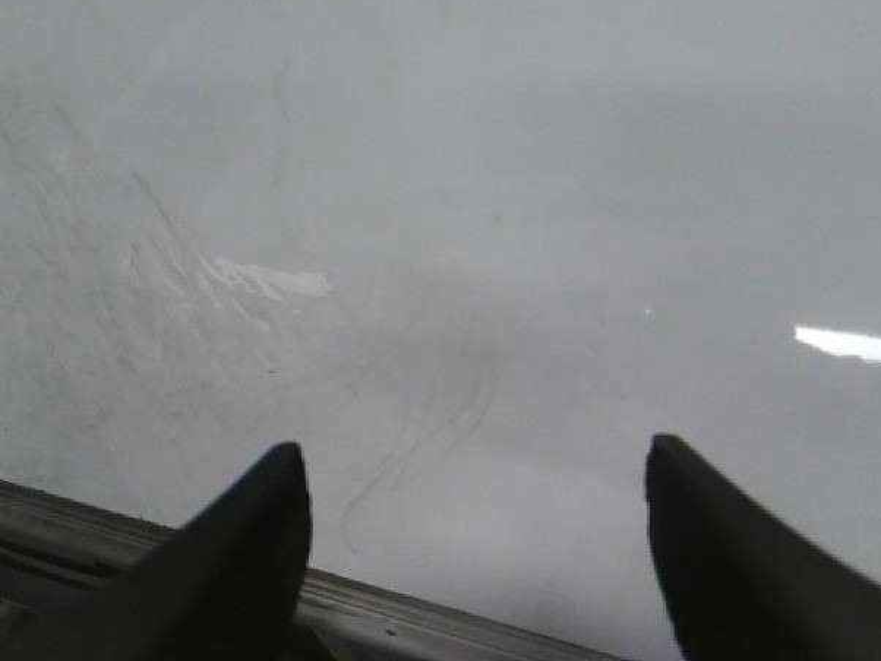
planar fingertip move to the bare board near 586,179 - right 3.6 cm, up 2.7 cm
end effector approach offset of the bare board near 586,179 - 12.1 cm
